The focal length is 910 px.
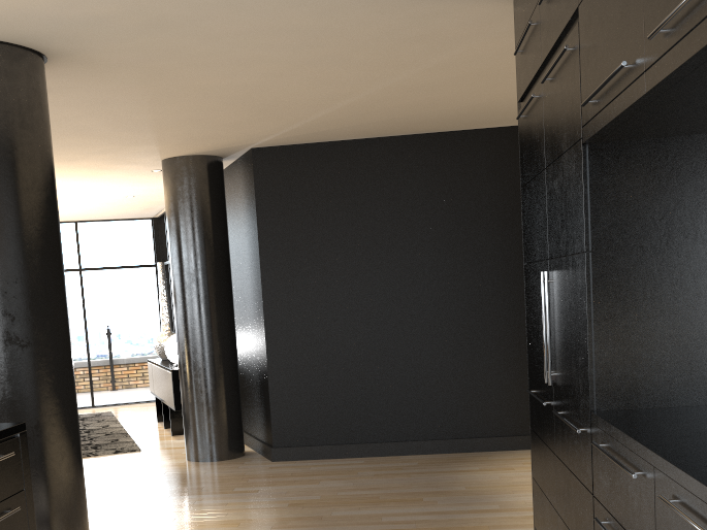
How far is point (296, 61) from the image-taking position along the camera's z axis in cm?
525

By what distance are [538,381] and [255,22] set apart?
2.12m

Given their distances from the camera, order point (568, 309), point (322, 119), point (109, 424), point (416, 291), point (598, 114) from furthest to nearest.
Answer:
point (109, 424), point (416, 291), point (322, 119), point (568, 309), point (598, 114)

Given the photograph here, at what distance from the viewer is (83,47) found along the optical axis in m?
4.65

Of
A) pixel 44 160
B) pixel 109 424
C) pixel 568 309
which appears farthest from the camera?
pixel 109 424

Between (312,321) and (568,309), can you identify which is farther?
(312,321)

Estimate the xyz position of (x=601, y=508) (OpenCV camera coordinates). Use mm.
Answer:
(752, 737, 2726)

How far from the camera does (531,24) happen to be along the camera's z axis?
373 centimetres

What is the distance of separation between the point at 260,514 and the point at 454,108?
129 inches

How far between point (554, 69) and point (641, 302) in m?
0.93

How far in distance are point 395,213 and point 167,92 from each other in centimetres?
272

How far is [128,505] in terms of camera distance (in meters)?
6.44

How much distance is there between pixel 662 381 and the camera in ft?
9.30

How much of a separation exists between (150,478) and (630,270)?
553cm

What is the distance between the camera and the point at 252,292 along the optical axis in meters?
8.31

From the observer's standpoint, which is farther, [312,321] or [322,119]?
[312,321]

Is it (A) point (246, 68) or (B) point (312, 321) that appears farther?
(B) point (312, 321)

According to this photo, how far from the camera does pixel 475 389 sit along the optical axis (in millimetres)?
7846

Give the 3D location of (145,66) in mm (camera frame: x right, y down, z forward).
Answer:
(-1131, -1063, 5089)

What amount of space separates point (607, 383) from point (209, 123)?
4.57 m

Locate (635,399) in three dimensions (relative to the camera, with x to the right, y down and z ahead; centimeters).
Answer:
(87, 42, 284)

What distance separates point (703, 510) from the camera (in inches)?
69.9

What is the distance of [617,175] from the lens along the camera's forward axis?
9.38 ft
